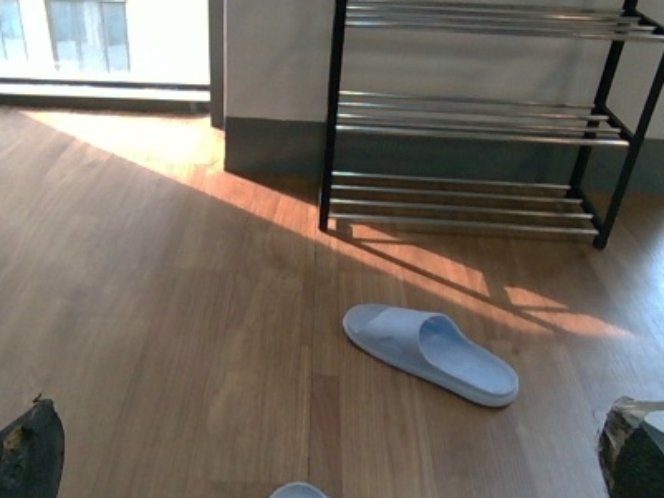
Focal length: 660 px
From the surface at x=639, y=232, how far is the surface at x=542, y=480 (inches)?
Between the surface at x=639, y=232 and the surface at x=542, y=480, the distance is 26.5 inches.
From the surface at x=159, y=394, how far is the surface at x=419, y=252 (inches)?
Between the surface at x=159, y=394 and the surface at x=419, y=252, the distance is 20.8 inches.
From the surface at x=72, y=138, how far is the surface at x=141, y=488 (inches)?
Between the surface at x=72, y=138 and the surface at x=141, y=488, the distance is 41.2 inches.
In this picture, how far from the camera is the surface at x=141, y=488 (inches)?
Measured from the camera, the surface at x=141, y=488 is 26.7 inches away.
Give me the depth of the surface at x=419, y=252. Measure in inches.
The estimated depth of the surface at x=419, y=252 from the camera is 44.9 inches.
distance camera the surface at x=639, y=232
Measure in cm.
In camera coordinates, the surface at x=639, y=232 has a depth of 125.5 centimeters.
